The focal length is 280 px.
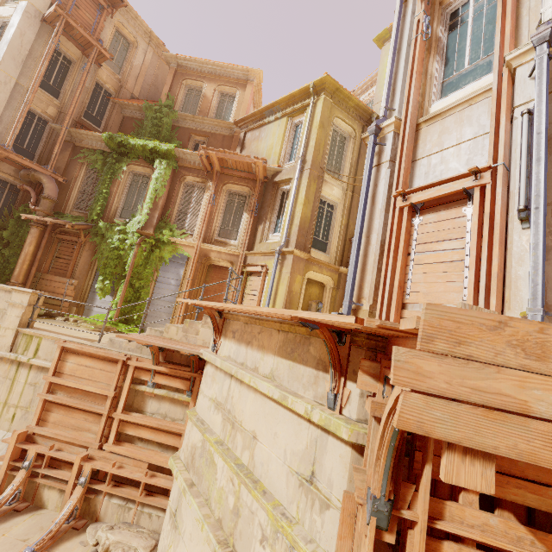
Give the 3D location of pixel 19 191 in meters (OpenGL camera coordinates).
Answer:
(-12.91, 4.23, -13.88)

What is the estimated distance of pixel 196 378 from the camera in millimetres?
6715

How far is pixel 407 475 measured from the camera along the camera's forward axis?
2504 mm

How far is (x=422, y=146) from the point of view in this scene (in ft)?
18.6

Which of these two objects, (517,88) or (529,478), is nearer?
(529,478)

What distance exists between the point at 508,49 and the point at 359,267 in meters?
4.24

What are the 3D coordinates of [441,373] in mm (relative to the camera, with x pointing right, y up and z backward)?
(760, -451, -1271)

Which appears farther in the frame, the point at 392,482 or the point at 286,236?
the point at 286,236

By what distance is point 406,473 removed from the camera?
2.64 m

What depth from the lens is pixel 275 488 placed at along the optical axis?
3.43m

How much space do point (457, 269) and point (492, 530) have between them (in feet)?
10.8

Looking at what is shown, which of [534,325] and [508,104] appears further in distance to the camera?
[508,104]

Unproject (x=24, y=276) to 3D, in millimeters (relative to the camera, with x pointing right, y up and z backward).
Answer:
(-11294, -19, -12398)

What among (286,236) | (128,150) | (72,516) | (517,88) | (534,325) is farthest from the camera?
(128,150)

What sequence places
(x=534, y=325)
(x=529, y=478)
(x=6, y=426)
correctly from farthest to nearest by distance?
(x=6, y=426)
(x=529, y=478)
(x=534, y=325)

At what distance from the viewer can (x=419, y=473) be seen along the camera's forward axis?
2.38 m

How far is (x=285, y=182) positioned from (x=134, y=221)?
751cm

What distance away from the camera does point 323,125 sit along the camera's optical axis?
1282cm

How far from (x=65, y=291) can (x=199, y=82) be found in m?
15.1

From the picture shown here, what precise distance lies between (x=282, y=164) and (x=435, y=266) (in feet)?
36.5

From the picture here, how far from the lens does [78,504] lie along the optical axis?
6.08 metres

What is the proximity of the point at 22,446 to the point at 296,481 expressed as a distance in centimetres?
711

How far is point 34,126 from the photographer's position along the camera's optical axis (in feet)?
46.6
